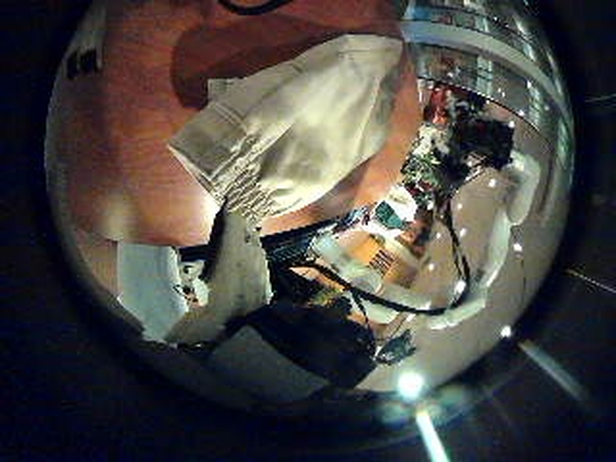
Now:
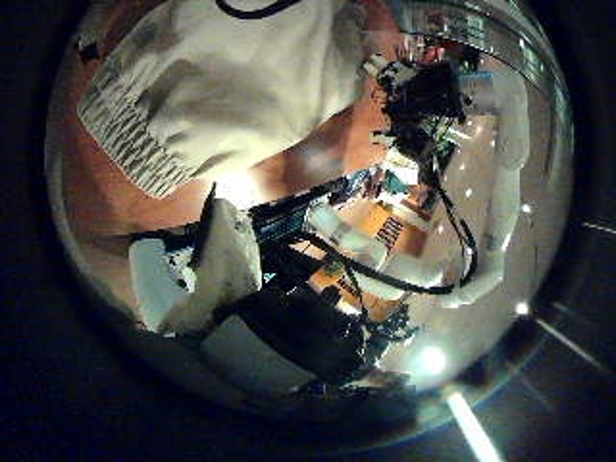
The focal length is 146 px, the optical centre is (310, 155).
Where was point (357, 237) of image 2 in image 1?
[356, 266]
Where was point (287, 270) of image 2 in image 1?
[290, 290]
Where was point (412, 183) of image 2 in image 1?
[409, 220]
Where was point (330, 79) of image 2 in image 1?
[363, 137]
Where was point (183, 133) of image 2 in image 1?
[285, 190]
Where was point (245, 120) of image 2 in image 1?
[316, 176]
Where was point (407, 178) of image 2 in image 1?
[404, 214]
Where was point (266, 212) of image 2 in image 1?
[280, 236]
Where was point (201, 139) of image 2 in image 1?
[294, 193]
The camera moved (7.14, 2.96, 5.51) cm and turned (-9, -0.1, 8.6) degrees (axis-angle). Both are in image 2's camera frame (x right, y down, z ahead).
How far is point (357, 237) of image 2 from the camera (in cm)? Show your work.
Same point in image 1: (356, 266)
Lens distortion: too large to triangulate
Estimated depth ≈ 45.1 cm
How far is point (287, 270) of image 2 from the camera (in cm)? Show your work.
Same point in image 1: (290, 290)
Lens distortion: too large to triangulate
Estimated depth ≈ 38.4 cm
